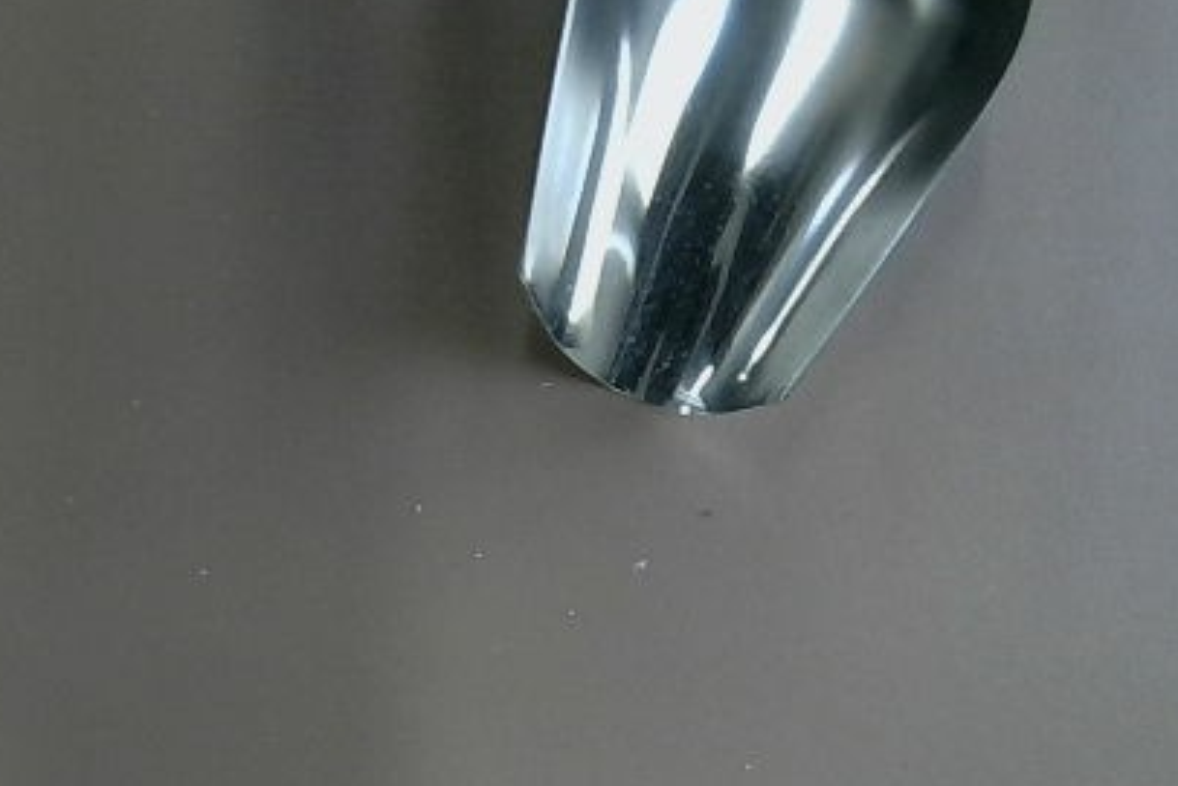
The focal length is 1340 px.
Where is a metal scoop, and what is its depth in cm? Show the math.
Position in the image: (784, 134)
Edges: (549, 93), (940, 168)
Apparent size = sqrt((940 - 549)^2 + (168 - 93)^2) = 398 px
Real size: about 9.0 cm
Distance = focal length * real size / apparent size = 1340 * 9.0 / 398 = 30.3 cm
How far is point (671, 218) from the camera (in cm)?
31.1
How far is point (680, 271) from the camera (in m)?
0.313
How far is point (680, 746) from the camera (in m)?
0.336
